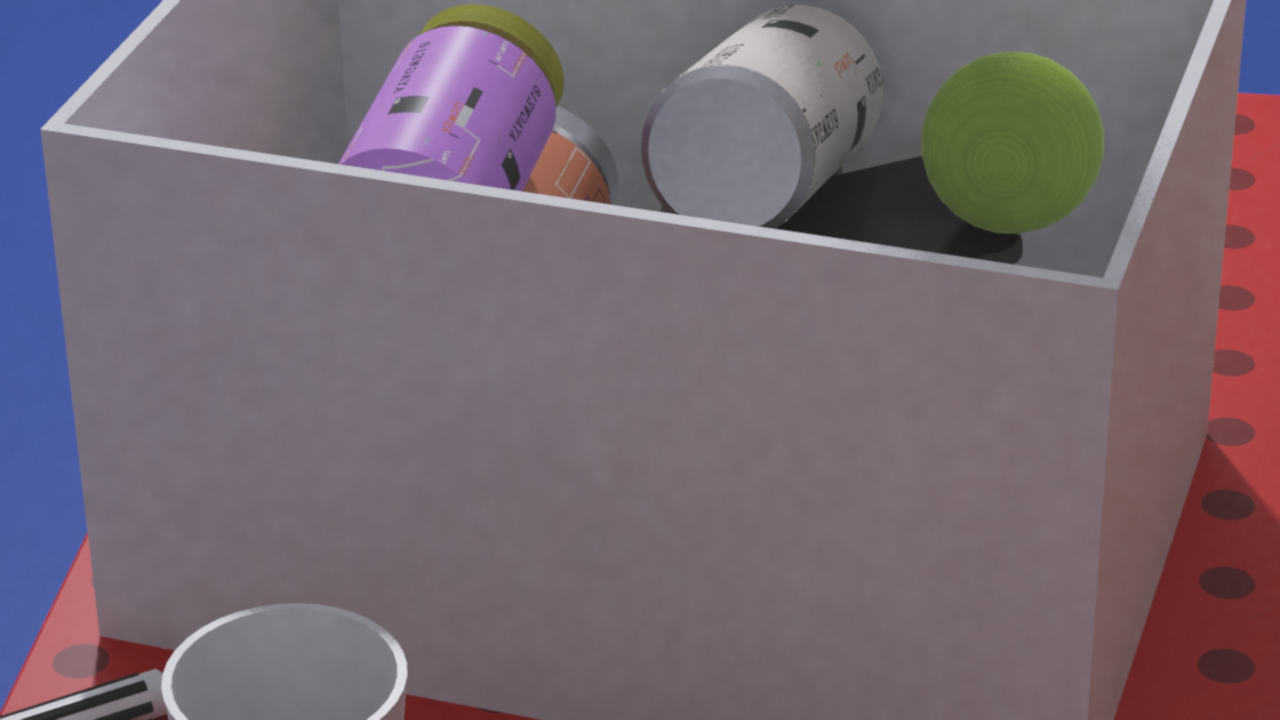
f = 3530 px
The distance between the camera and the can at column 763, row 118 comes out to 1.28 meters.
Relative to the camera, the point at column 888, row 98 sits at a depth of 1.41 meters.
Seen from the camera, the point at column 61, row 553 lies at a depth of 2.92 meters.
